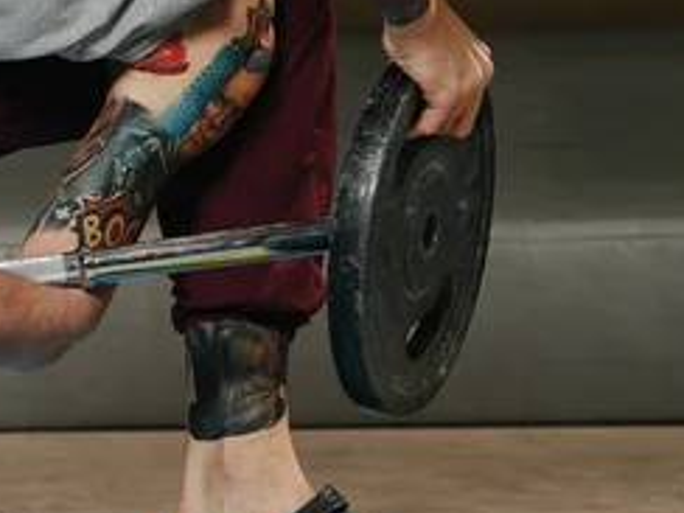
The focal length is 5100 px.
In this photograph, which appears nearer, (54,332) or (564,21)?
(54,332)

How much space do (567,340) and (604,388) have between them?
95 mm

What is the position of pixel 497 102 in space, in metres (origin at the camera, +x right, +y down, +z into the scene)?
(0.26, -0.26, 8.63)

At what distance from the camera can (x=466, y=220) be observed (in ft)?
16.3

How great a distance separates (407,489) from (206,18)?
199 centimetres

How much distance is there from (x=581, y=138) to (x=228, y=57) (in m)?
3.66

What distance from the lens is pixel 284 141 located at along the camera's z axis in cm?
517

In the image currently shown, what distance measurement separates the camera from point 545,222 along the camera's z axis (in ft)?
26.8

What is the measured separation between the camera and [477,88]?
4681mm

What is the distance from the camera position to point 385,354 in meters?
4.60

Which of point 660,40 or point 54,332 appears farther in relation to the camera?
point 660,40

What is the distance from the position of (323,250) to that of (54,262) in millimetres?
270

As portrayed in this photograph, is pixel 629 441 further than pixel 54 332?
Yes

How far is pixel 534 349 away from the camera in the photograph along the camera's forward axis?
26.4 feet

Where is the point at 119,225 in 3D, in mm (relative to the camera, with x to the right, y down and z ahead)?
(-211, -29, 4828)

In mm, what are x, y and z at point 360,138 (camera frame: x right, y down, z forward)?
(16, -103, 4467)

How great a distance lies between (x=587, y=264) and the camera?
26.5 feet

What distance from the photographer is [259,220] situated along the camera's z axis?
5141 millimetres

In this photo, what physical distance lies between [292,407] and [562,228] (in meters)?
0.53

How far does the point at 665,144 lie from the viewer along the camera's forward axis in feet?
27.8

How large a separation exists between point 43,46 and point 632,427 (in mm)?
3275
